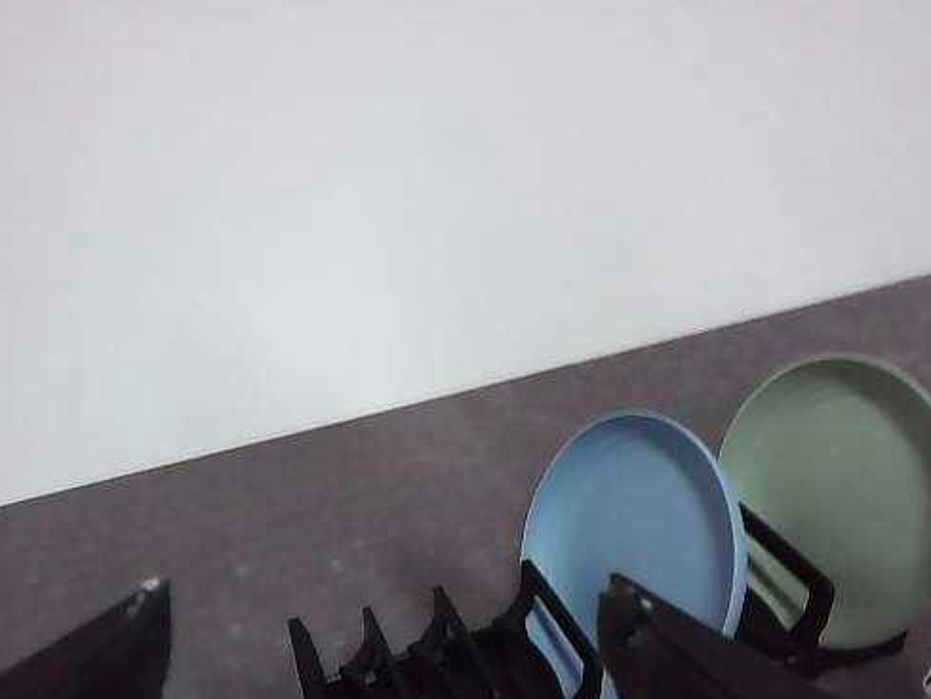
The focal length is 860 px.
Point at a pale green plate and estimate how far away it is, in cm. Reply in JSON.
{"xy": [840, 450], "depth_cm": 60.6}
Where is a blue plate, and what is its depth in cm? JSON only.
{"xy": [633, 501], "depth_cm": 59.1}
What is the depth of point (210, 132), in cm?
77.7
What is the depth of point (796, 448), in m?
0.635
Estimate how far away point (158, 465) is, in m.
0.914
